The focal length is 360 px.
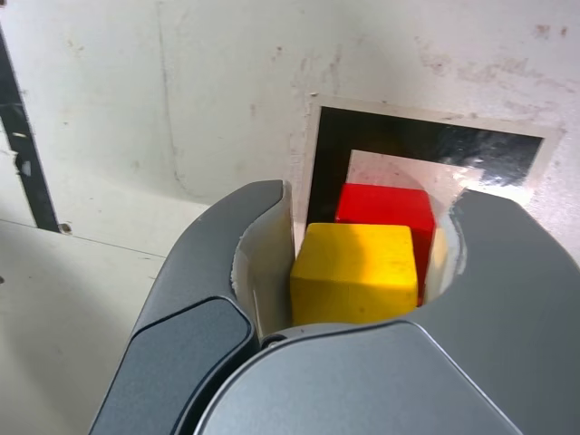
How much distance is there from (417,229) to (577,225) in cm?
9.0

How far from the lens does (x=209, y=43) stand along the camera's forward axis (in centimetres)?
16.2

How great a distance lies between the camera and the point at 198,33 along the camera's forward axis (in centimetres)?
16.1

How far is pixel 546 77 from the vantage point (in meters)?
0.140

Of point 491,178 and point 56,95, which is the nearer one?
point 491,178

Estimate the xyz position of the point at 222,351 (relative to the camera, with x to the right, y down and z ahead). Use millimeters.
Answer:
(-12, 24, 64)

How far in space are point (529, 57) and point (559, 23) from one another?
1.3 cm

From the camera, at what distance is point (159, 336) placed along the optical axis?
0.068m

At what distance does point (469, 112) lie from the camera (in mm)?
152

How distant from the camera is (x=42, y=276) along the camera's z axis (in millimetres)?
274

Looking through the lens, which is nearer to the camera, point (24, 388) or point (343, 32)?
point (343, 32)

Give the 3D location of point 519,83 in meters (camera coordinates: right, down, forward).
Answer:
(0.095, -0.055, 0.143)

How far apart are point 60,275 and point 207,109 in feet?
0.616

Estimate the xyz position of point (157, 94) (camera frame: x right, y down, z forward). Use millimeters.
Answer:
(-67, -63, 180)

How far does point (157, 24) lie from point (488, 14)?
141 millimetres

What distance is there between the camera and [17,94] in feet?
0.652

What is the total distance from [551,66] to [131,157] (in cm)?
20.5

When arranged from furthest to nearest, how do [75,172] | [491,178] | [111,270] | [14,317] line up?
1. [14,317]
2. [111,270]
3. [75,172]
4. [491,178]

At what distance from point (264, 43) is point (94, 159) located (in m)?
0.123

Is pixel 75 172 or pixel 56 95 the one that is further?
pixel 75 172

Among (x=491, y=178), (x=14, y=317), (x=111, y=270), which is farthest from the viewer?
(x=14, y=317)

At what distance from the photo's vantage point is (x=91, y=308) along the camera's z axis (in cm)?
27.8

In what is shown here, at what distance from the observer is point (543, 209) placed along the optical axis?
16.4 cm
